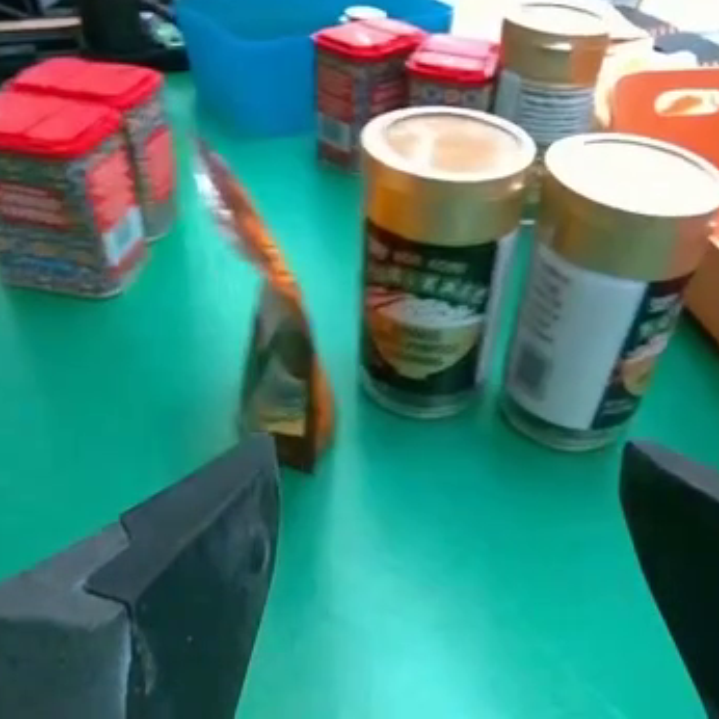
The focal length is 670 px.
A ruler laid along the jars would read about 119 mm.
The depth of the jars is 225 mm.
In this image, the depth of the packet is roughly 224 mm.
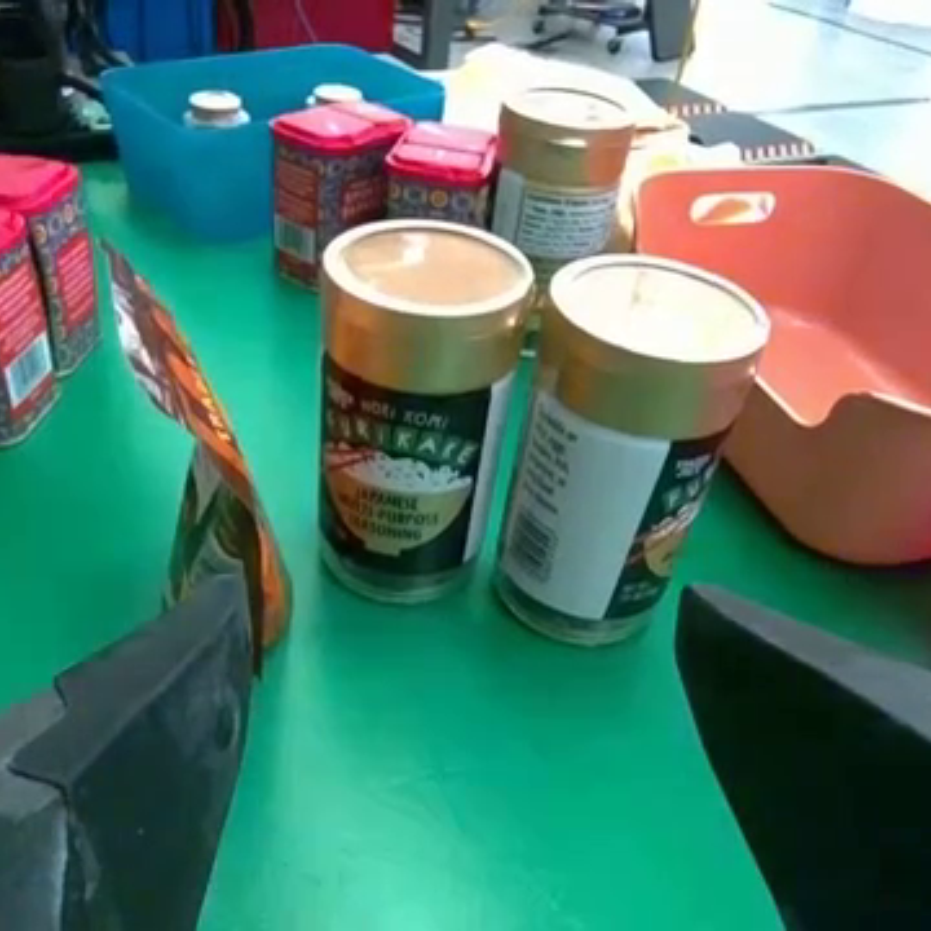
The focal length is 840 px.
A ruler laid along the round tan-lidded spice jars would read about 119 mm.
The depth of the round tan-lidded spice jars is 220 mm.
